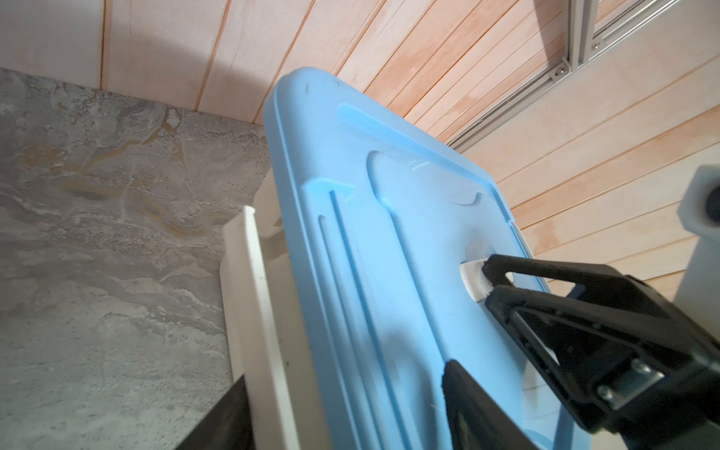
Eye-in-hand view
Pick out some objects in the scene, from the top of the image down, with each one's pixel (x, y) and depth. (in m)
1. aluminum profile frame: [583, 44], 0.459 m
2. blue plastic lid: [381, 217], 0.123 m

